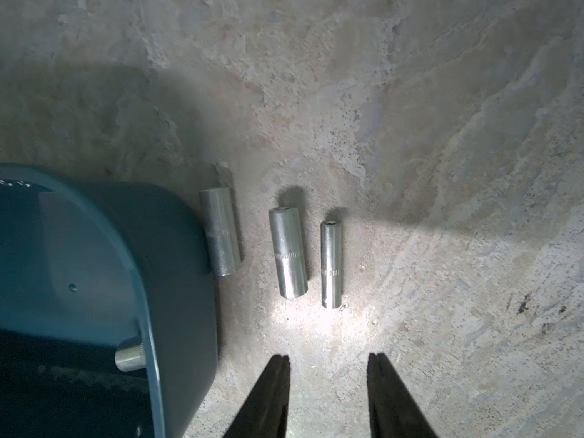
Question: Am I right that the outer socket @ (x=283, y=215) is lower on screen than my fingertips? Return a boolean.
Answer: False.

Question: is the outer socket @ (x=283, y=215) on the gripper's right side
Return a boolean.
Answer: False

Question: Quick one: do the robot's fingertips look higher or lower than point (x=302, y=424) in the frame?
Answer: Higher.

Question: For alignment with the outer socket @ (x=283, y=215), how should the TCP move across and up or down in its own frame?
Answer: Left: 2.1 centimeters; up: 2.9 centimeters.

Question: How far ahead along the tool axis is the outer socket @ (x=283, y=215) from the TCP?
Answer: 6.0 centimeters.

